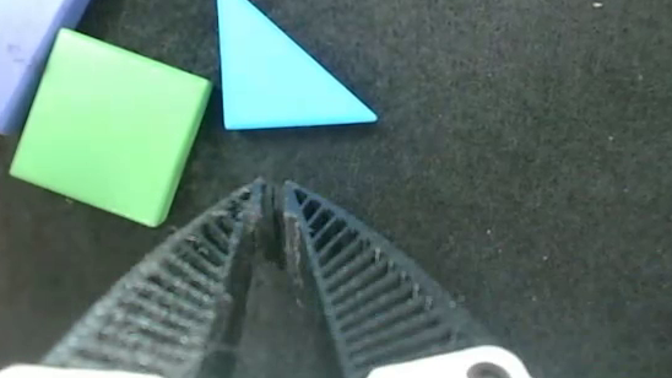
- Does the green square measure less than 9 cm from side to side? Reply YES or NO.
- YES
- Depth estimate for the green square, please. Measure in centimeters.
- 13.0 cm
